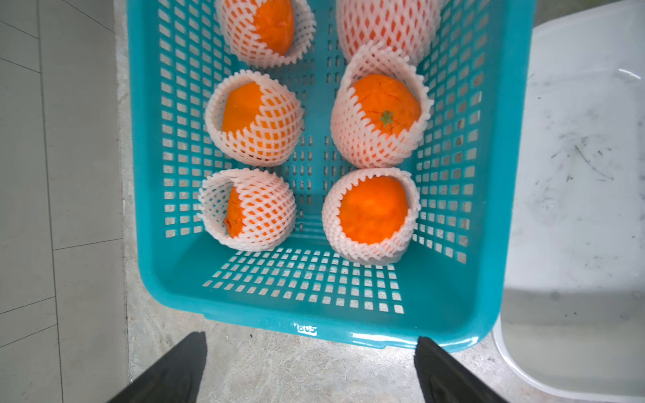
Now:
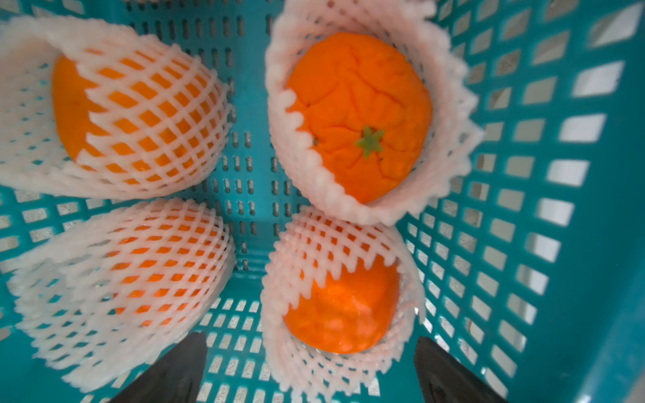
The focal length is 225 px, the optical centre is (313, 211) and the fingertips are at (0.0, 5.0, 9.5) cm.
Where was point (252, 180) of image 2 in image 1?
[311, 166]
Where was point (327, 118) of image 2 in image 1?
[365, 108]
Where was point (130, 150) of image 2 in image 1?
[266, 126]
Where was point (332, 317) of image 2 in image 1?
[367, 221]
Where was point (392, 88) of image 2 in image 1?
[397, 94]
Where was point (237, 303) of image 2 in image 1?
[295, 250]
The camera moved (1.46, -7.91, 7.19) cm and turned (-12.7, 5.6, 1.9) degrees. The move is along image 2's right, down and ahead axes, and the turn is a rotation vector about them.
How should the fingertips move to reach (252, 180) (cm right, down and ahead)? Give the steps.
In image 1: (311, 166)
Lens distortion: small
Corrected for the turn = (311, 166) rotated by (12.7, -5.6, -1.9) degrees = (285, 111)
Shift in y = 111 - 180 = -69 px
Pixels from centre = 111 - 211 = -100 px
Depth = (focal length × move down - pixels from centre × move ahead) / shift = (225 × (-7.91) - (-100) × 7.19) / (-69) = (-1779.75 - (-719)) / (-69) = -1060.75 / (-69) = 15.4 cm
Right of the camera = (x - centre x) × depth / focal length = (252 - 313) × 15.4 / 225 = -4.2 cm
Down from the camera = (y - centre y) × depth / focal length = (180 - 211) × 15.4 / 225 = -2.1 cm
From the fingertips = (right, down, depth) - fingertips = (-4.2, -2.1, 15.4) - (0.0, 5.0, 9.5) = (-4.2, -7.1, 5.9) cm
Between the fingers? no
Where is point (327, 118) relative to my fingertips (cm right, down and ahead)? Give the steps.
In image 1: (365, 108)
Lens distortion: small, but non-square pixels can throw off triangulation
Depth by eye ≈ 8.4 cm
Right of the camera ≈ 0.5 cm
Down from the camera ≈ -3.3 cm
From the fingertips = (right, down, depth) - fingertips = (0.5, -3.3, 8.4) - (0.0, 5.0, 9.5) = (0.5, -8.3, -1.1) cm
Between the fingers? no
